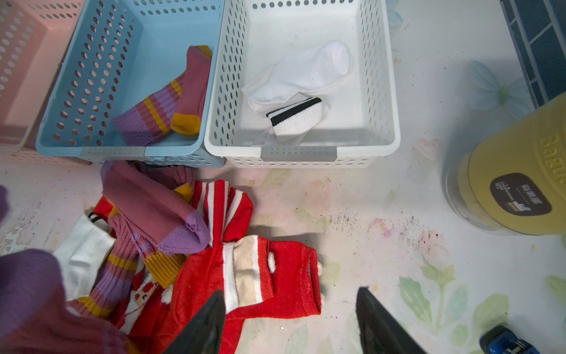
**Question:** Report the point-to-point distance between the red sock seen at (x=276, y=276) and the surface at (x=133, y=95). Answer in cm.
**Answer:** The distance of the red sock seen at (x=276, y=276) from the surface at (x=133, y=95) is about 37.3 cm.

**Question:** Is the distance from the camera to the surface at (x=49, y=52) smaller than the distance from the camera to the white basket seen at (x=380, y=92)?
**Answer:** no

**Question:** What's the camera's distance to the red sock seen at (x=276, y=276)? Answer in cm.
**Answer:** The distance between the lens and the red sock seen at (x=276, y=276) is 25.5 cm.

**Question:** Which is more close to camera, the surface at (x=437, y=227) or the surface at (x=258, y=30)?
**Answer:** From the camera's viewpoint, the closer of the surface at (x=437, y=227) and the surface at (x=258, y=30) is the surface at (x=437, y=227).

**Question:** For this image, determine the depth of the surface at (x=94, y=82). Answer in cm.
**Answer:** Along the camera's viewing axis, the surface at (x=94, y=82) is 29.9 cm out.

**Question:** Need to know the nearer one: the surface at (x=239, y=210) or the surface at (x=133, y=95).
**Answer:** In the comparison between the surface at (x=239, y=210) and the surface at (x=133, y=95), the closer to the camera is the surface at (x=239, y=210).

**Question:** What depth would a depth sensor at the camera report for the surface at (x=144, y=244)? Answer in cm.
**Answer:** In this image, the depth of the surface at (x=144, y=244) is roughly 25.0 cm.

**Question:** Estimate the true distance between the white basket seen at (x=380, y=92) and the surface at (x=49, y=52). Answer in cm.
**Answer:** Taking depth into account, the white basket seen at (x=380, y=92) and the surface at (x=49, y=52) are 60.4 cm apart.

